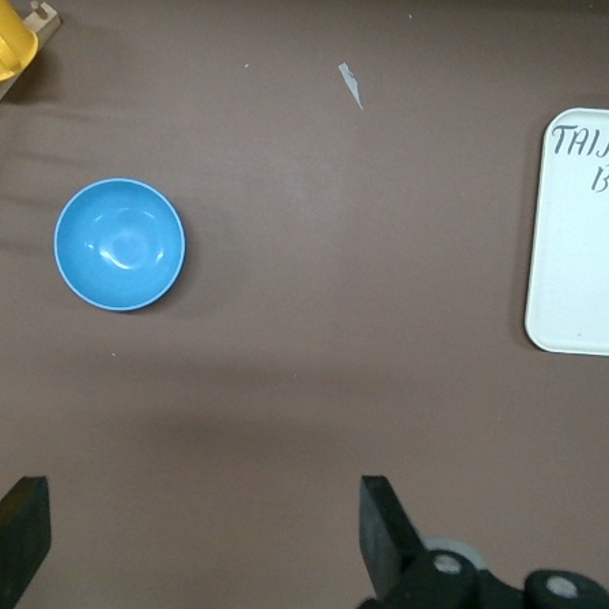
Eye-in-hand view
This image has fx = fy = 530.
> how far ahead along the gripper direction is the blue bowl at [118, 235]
Approximately 41.9 centimetres.
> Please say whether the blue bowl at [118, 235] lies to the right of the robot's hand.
Nope.
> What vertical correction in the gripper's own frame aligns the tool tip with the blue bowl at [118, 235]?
8.3 centimetres up.
